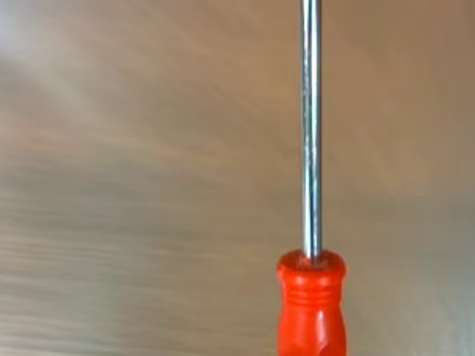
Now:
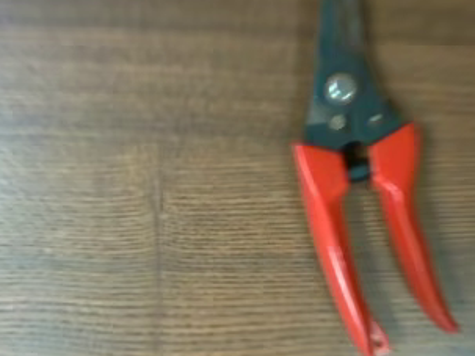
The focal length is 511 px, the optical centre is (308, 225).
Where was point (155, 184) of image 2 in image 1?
out of view
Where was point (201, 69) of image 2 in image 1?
out of view
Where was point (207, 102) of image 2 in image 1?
out of view
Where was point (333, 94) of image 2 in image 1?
out of view
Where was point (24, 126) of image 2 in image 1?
out of view
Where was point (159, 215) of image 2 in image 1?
out of view
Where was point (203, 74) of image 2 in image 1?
out of view
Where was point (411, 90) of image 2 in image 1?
out of view
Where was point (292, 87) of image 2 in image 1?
out of view
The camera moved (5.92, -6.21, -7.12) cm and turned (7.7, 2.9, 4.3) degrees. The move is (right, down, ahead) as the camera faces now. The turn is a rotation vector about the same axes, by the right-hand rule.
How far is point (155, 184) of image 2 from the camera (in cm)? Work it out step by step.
Same point in image 1: out of view, so can't triangulate
Depth by eye ~ 21.3 cm
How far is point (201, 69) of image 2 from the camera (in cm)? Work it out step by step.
Same point in image 1: out of view, so can't triangulate
Depth by eye ~ 20.7 cm
